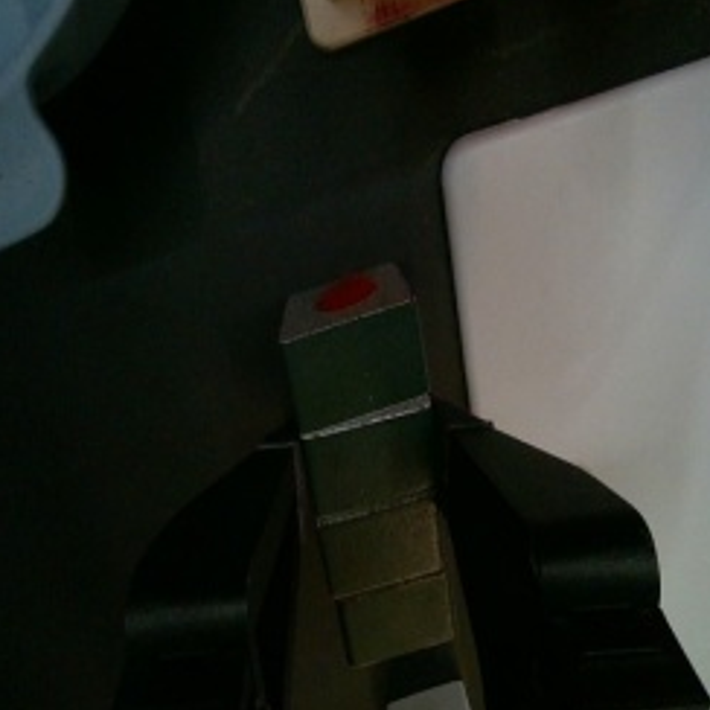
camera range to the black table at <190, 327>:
6 in.
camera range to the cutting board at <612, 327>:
6 in.
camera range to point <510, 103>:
5 in.
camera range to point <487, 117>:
5 in.
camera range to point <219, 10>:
5 in.
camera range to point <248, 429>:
6 in.
